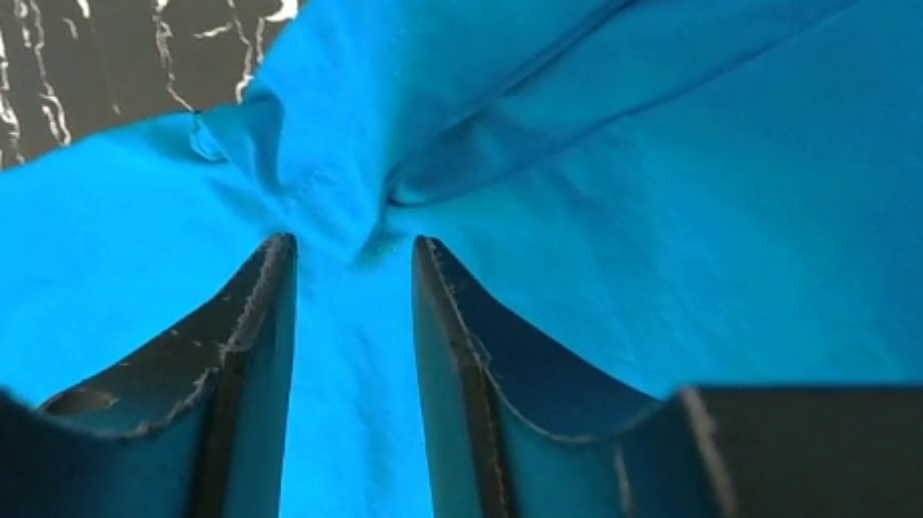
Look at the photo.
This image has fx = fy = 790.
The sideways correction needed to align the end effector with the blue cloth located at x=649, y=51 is 57 mm right.
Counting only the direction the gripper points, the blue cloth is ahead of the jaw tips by 29 mm.
